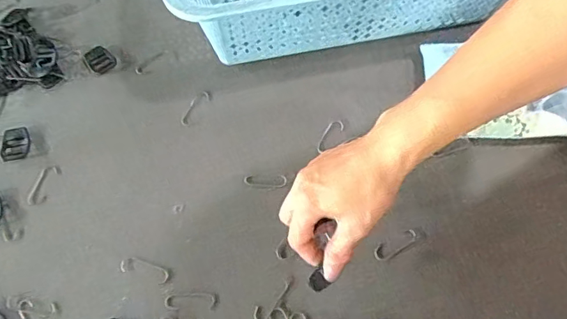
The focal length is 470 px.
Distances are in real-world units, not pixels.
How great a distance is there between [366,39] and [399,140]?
0.243m

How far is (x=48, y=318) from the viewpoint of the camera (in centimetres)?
42.7

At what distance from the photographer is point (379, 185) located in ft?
1.103

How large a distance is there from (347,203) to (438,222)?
5.64 inches

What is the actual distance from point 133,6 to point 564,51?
476 mm

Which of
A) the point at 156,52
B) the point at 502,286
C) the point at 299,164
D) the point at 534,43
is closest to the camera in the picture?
the point at 534,43

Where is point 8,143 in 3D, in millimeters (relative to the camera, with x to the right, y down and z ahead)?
(-289, -17, 499)

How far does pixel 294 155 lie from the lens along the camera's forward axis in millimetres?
489

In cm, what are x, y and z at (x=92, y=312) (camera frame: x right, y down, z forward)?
(-17.1, 13.7, 42.4)

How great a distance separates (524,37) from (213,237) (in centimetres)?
30.7

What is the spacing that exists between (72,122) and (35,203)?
0.093m

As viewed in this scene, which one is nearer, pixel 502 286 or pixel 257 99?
pixel 502 286

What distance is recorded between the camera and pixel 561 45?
0.950ft

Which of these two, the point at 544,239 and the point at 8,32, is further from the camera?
the point at 8,32

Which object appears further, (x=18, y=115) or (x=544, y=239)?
(x=18, y=115)

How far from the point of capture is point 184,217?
46.2 cm

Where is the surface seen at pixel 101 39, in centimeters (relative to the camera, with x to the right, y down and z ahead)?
(-21.5, -14.2, 56.1)

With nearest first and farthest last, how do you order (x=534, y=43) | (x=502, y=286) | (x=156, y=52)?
(x=534, y=43) < (x=502, y=286) < (x=156, y=52)

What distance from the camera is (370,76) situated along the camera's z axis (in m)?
0.520

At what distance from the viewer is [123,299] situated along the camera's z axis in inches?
16.84

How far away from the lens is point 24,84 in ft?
1.745

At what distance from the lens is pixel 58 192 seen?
477 millimetres
